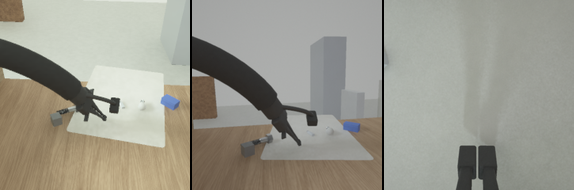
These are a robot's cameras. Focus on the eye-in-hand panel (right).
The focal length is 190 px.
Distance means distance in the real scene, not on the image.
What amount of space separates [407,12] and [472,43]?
0.205 feet

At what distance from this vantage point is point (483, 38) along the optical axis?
0.382 feet

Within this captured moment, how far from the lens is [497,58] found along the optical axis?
11.3 centimetres

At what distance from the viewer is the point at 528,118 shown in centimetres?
10.5

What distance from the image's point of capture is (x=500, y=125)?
0.369 feet

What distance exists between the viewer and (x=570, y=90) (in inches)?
3.80

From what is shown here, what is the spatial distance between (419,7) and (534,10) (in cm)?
8.2

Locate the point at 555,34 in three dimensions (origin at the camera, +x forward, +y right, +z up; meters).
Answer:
(0.099, 0.039, 0.030)

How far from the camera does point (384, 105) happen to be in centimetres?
15.5

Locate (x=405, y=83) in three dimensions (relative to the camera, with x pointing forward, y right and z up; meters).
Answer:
(0.145, -0.056, 0.009)

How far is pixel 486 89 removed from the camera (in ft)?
0.38

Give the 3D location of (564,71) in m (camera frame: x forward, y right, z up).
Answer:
(0.098, 0.043, 0.012)

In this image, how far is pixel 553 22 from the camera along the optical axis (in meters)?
0.10

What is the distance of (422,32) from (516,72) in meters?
0.07

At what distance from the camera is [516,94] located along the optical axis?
108mm

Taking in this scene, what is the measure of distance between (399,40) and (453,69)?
5.6 cm
